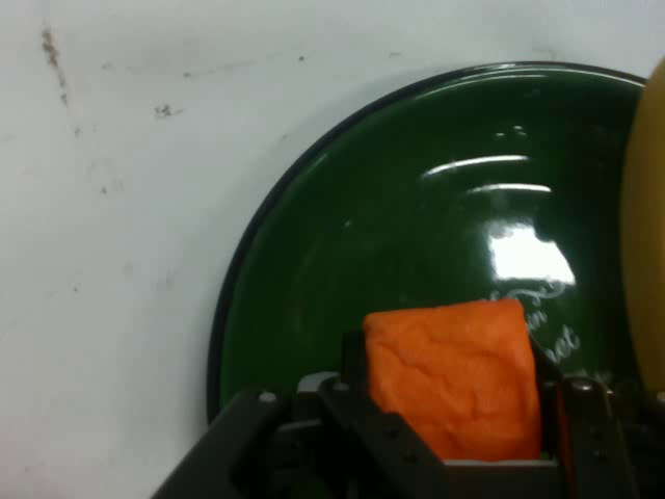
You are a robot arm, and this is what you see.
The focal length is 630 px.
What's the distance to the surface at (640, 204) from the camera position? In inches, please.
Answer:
8.2 in
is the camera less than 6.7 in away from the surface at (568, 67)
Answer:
no
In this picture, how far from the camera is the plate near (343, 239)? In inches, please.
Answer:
9.4 in
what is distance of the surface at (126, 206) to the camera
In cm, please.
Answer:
25.8 cm
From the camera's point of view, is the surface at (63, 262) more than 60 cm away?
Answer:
no
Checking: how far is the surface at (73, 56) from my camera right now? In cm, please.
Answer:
27.6 cm
